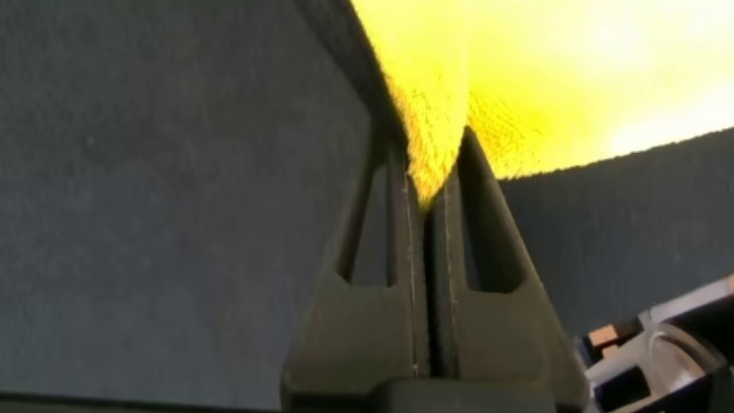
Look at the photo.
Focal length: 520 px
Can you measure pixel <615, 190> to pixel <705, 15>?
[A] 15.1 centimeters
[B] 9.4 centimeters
B
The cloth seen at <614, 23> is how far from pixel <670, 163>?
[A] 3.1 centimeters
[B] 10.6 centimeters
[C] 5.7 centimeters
B
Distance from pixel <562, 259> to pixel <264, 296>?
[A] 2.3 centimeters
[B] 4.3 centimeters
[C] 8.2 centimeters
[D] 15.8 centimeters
D
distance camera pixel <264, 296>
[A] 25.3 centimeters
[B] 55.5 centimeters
A
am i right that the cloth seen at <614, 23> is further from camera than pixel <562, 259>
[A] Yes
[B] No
B
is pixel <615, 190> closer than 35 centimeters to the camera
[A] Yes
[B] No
A
